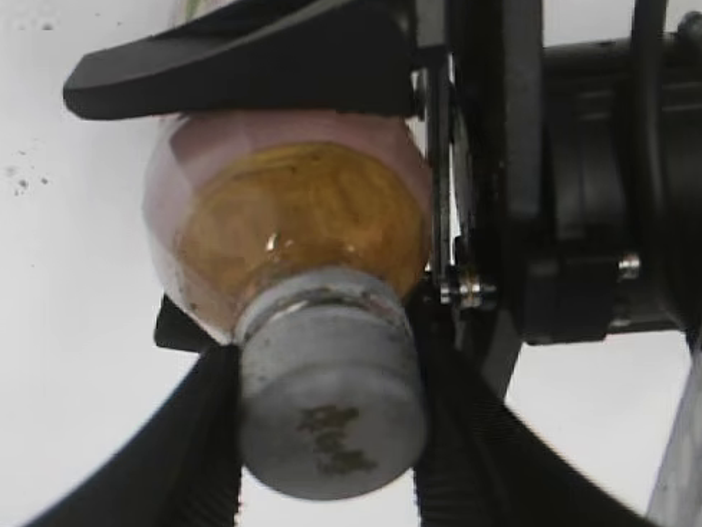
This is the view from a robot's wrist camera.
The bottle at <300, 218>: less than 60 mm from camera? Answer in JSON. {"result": false}
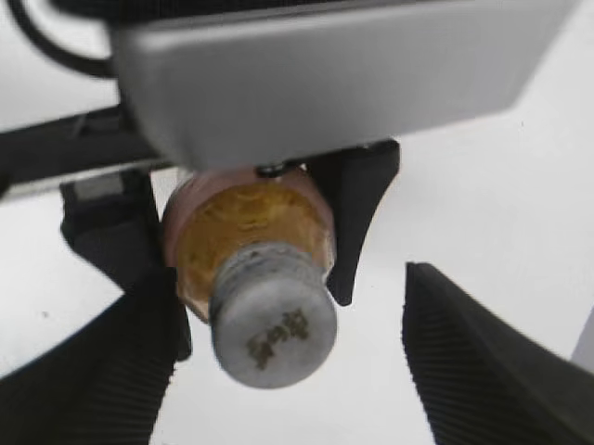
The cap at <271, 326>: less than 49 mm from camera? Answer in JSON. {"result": false}
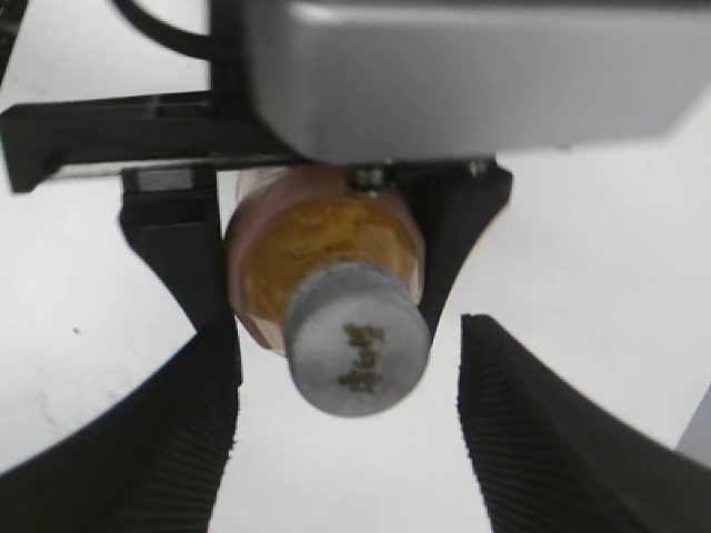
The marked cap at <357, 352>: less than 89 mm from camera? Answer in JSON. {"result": false}
